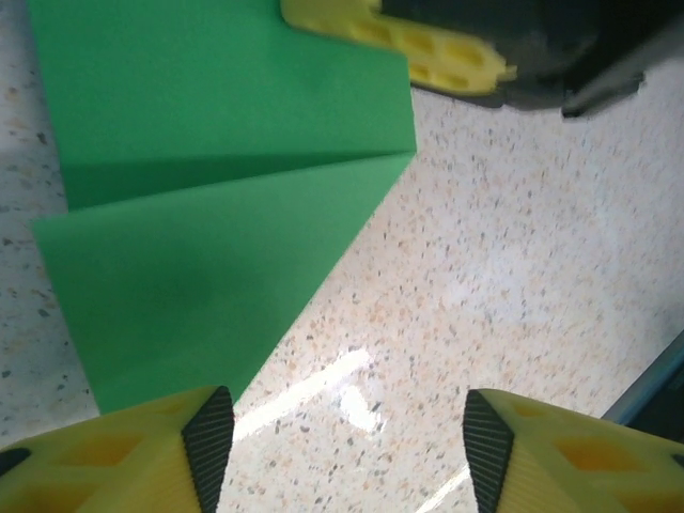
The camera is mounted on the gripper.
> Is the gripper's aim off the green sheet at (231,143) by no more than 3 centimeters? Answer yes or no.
no
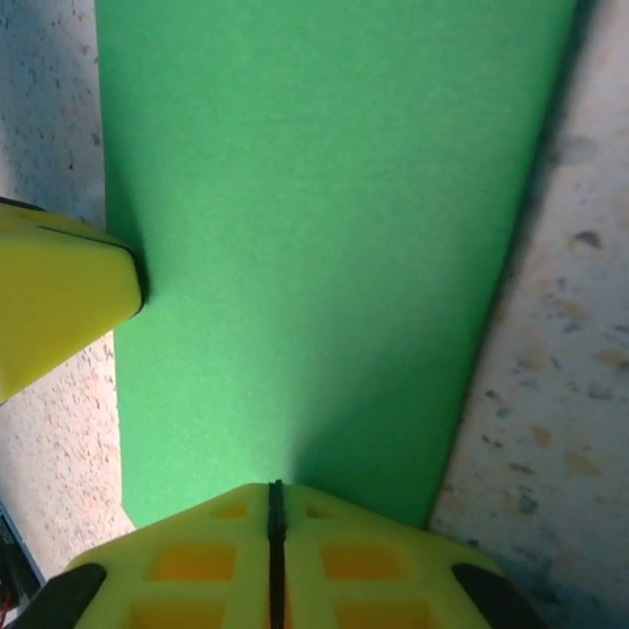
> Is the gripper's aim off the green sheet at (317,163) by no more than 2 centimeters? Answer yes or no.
no
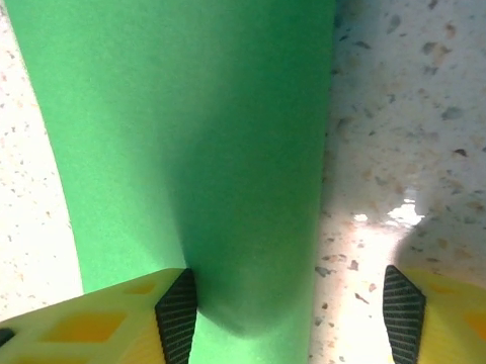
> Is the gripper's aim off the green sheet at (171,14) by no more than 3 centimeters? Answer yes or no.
no
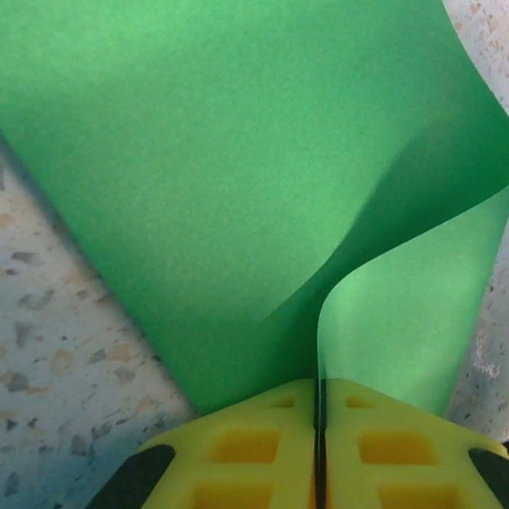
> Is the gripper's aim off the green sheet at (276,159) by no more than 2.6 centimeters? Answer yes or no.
no
